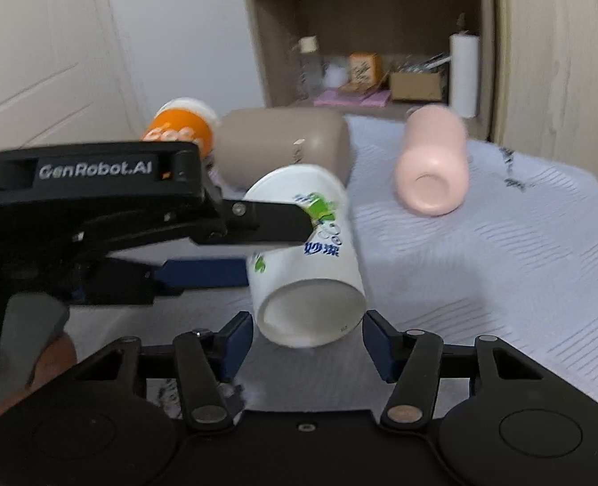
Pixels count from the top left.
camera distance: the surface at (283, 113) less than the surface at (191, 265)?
No.
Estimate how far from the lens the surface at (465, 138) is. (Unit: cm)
About 23.9 cm.
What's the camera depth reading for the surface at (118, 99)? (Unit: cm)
About 117.6 cm.
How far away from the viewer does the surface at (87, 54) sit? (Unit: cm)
About 97.1 cm.
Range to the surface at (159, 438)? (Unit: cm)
About 4.8 cm.
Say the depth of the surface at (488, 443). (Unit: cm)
About 4.3 cm.
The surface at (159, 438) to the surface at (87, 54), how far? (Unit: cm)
About 147.0 cm.
